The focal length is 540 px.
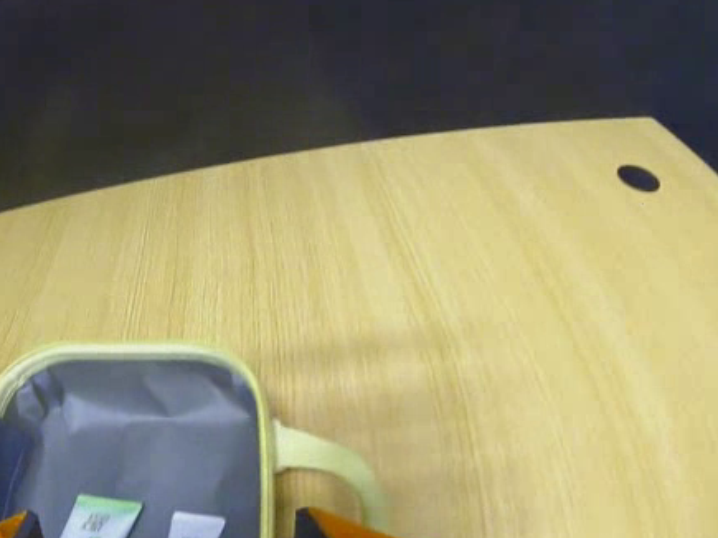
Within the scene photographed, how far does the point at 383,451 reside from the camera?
1.230ft

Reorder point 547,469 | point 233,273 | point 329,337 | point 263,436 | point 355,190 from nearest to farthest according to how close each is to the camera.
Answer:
point 263,436 → point 547,469 → point 329,337 → point 233,273 → point 355,190

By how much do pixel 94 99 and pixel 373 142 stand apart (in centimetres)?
34.5

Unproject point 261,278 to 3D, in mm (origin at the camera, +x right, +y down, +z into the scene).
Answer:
(-94, 10, 509)

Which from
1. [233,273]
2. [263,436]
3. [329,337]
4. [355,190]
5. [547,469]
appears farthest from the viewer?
[355,190]

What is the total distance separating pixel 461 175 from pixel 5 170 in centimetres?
55.2

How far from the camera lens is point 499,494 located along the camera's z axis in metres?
0.35

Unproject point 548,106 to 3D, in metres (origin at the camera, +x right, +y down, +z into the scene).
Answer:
(0.263, -0.229, 0.635)

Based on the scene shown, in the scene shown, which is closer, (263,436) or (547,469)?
(263,436)

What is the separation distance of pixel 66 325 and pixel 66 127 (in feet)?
0.85

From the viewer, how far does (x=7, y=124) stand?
0.48 m

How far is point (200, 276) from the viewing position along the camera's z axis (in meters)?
0.51

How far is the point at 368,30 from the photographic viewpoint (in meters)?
0.51

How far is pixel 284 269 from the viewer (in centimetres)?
51.7

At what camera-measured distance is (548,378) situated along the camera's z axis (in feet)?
1.37

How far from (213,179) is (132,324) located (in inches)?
9.97

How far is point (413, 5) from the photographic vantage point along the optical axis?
0.49 meters

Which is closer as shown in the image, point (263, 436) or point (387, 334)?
point (263, 436)

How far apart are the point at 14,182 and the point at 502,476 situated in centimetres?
64.2

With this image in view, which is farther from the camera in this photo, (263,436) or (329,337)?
(329,337)

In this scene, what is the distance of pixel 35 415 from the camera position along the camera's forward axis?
0.36 metres

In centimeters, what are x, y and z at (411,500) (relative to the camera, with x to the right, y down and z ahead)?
(4.9, 17.8, 34.5)

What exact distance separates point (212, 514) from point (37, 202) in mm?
520
